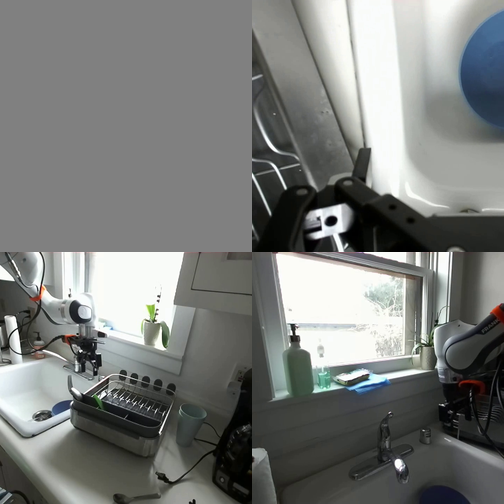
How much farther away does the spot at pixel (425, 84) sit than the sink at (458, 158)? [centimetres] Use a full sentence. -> The distance from the camera to the spot at pixel (425, 84) exceeds that to the sink at (458, 158) by 8.2 cm.
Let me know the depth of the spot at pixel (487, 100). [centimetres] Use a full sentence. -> The camera sees the spot at pixel (487, 100) at a depth of 40.2 cm.
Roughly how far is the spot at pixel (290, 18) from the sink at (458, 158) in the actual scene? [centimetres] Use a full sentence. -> The spot at pixel (290, 18) and the sink at (458, 158) sit about 25.3 cm from each other.
